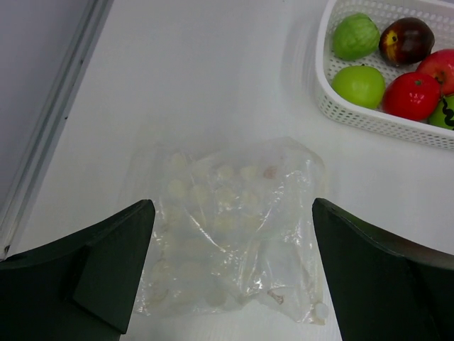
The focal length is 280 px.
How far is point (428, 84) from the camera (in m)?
0.427
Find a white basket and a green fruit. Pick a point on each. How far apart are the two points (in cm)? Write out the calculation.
White basket: at (437, 13), depth ≈ 46.9 cm
Green fruit: at (357, 35), depth ≈ 45.8 cm
Difference across the image ≈ 14.7 cm
Depth difference = 46.9 − 45.8 = 1.1 cm
Straight-line distance = √(difference across the image² + depth difference²) = √(14.7² + 1.1²) = 14.7 cm
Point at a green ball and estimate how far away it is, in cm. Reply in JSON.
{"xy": [442, 117], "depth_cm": 43.0}
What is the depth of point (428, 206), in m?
0.448
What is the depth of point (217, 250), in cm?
41.3
